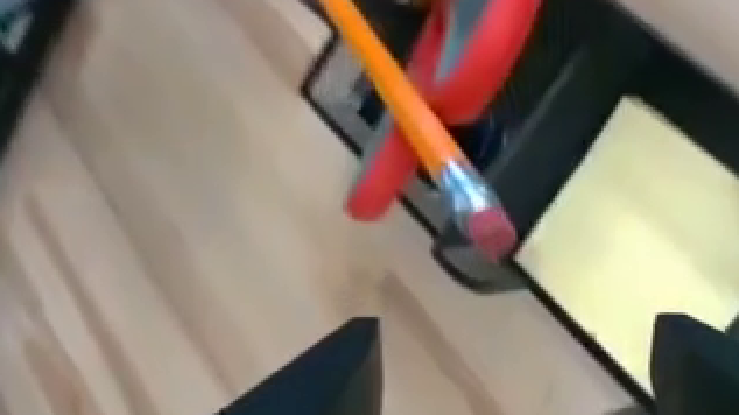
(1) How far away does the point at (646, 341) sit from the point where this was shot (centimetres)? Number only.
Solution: 26.6
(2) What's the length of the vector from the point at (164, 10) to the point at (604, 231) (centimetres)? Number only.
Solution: 29.7
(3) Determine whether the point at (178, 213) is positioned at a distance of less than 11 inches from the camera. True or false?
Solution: false
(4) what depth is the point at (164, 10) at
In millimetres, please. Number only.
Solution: 454
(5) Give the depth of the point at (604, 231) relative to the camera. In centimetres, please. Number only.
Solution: 27.8
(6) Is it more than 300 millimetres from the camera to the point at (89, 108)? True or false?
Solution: true
